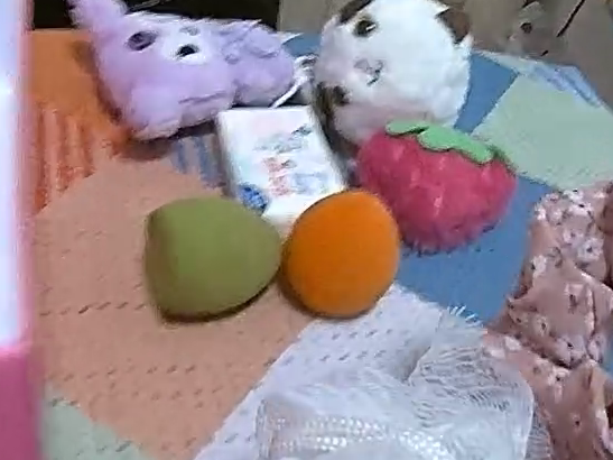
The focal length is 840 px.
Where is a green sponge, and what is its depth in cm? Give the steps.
Position in the image: (210, 250)
Opposite edges: (145, 257), (280, 257)
Apparent size = 280 − 145 = 135 px
Real size ≈ 4.6 cm
Distance = focal length × real size ÷ apparent size = 840 × 4.6 ÷ 135 = 28.6 cm
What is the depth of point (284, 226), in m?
0.30
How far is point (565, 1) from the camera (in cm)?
118.7
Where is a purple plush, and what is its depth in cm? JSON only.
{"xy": [173, 73], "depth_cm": 33.1}
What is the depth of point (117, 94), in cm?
33.2
